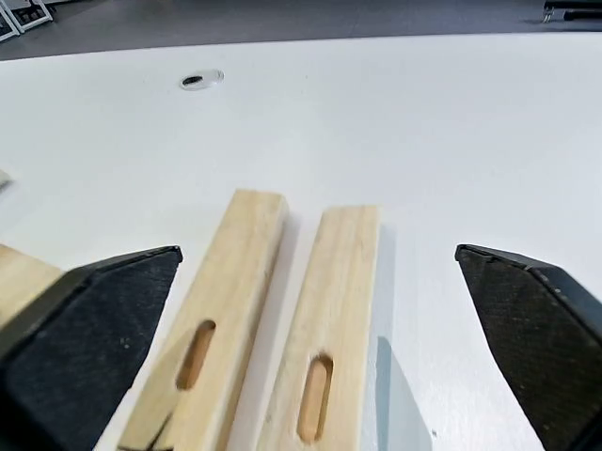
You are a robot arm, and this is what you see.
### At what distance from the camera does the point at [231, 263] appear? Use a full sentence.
The camera sees the point at [231, 263] at a depth of 0.162m.

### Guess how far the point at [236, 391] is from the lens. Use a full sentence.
In this image, the depth of the point at [236, 391] is roughly 0.132m.

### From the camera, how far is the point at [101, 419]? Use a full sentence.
Seen from the camera, the point at [101, 419] lies at a depth of 0.060m.

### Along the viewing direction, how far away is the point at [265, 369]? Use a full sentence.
Seen from the camera, the point at [265, 369] lies at a depth of 0.143m.

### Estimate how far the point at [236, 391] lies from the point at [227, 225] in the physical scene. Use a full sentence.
The segment joining the point at [227, 225] and the point at [236, 391] has a length of 0.095m.

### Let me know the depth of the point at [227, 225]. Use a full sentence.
As far as I can tell, the point at [227, 225] is 0.181m from the camera.

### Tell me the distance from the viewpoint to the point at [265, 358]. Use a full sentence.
Measured from the camera, the point at [265, 358] is 0.146m away.

